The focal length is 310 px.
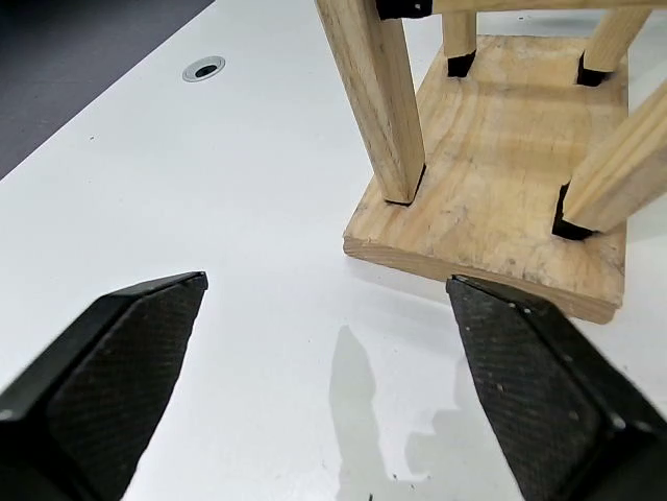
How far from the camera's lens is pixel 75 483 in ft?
0.230

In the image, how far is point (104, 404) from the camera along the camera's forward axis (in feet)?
0.223

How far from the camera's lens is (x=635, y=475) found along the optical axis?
76 mm

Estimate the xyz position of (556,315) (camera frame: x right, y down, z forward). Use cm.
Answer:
(5.0, 1.1, 7.1)

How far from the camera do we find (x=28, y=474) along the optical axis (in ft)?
0.217

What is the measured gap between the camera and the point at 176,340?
0.273ft

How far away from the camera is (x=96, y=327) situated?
0.066 m

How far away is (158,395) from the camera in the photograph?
0.249 feet

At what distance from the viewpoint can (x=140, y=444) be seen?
0.073 metres

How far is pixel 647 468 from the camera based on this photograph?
75 mm

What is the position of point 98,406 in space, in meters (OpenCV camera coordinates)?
(-0.050, 0.030, 0.068)

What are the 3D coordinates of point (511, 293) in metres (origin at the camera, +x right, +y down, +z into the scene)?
(0.045, 0.007, 0.080)
